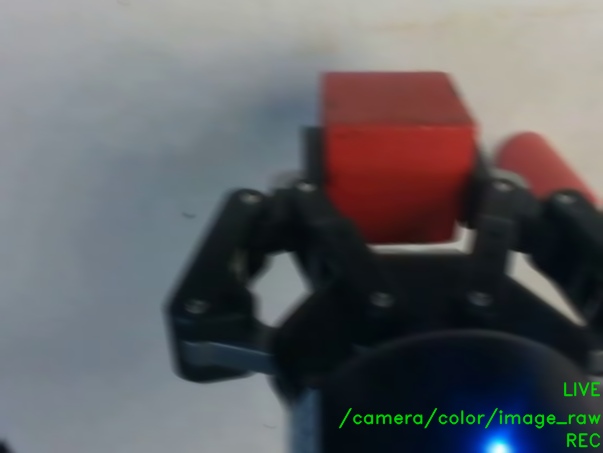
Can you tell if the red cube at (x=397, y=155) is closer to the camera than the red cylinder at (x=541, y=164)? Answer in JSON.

{"estimate": true}

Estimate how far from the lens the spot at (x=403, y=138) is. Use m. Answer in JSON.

{"estimate_m": 0.187}

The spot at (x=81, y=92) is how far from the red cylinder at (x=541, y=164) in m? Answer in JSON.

{"estimate_m": 0.225}

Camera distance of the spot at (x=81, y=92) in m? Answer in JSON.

{"estimate_m": 0.318}

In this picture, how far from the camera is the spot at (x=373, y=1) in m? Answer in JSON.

{"estimate_m": 0.306}

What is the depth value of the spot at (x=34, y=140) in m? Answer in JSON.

{"estimate_m": 0.330}

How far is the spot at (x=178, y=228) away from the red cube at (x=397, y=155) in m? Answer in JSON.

{"estimate_m": 0.201}

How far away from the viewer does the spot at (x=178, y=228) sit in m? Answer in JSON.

{"estimate_m": 0.366}

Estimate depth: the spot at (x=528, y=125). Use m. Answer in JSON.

{"estimate_m": 0.348}

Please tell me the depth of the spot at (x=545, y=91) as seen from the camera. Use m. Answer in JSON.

{"estimate_m": 0.338}

